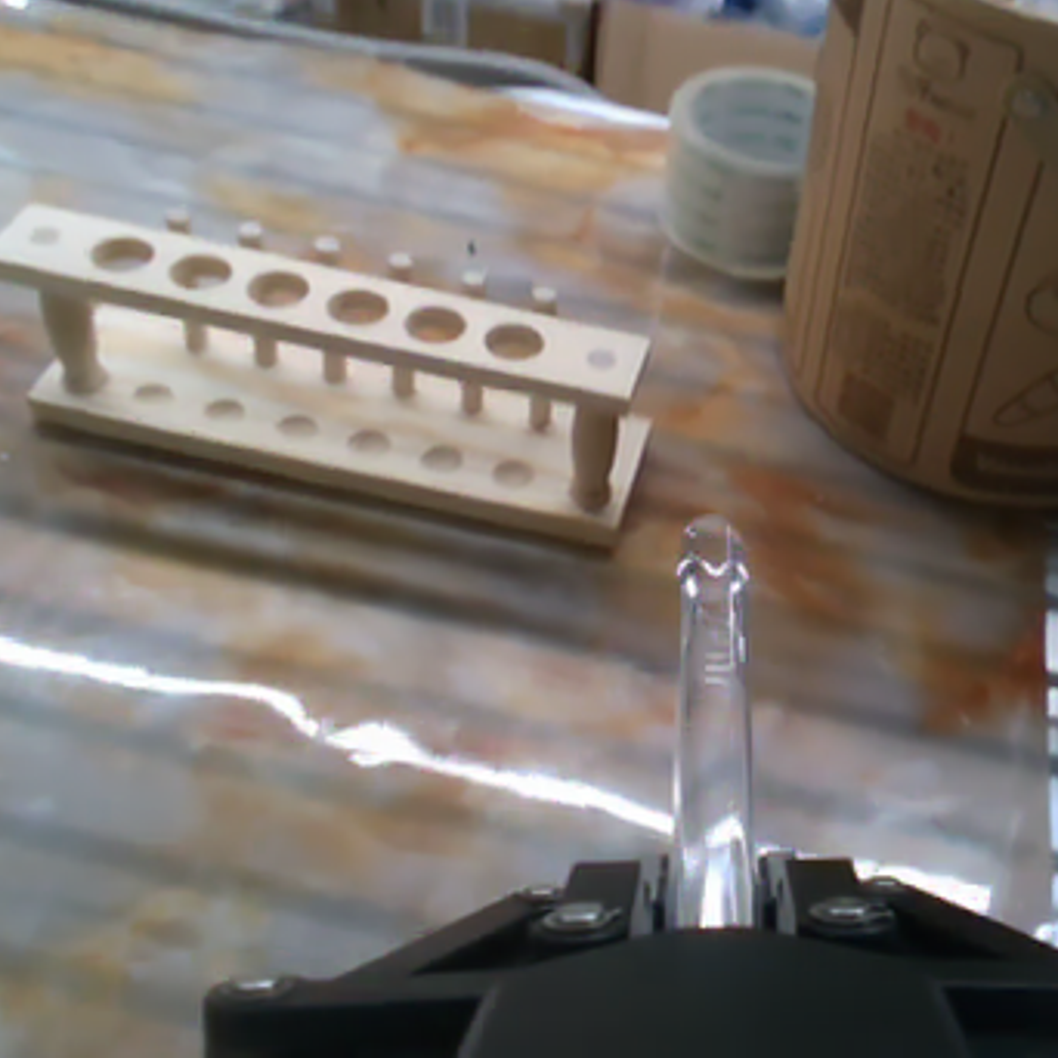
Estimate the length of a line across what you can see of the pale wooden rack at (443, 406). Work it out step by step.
Real size: about 23.4 cm
Edge pixels: (42, 298), (649, 433)
Size in pixels = sqrt((649 - 42)^2 + (433 - 298)^2) = 622 px
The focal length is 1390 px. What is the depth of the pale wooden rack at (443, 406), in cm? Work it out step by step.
Distance from the camera = focal length * real size / size in pixels = 1390 * 23.4 / 622 = 52.3 cm
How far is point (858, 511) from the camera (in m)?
0.587
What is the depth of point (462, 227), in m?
0.689
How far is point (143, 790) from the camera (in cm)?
45.2
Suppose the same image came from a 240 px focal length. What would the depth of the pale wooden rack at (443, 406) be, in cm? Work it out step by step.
Distance from the camera = focal length * real size / size in pixels = 240 * 23.4 / 622 = 9.0 cm
